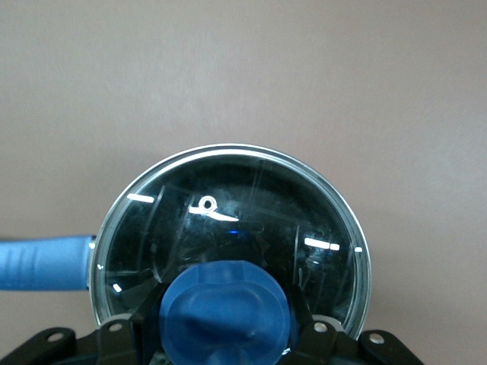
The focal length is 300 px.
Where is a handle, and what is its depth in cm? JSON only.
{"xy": [46, 264], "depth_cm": 19.1}
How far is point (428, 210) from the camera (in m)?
0.282
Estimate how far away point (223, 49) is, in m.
0.266
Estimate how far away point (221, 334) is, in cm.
12.6
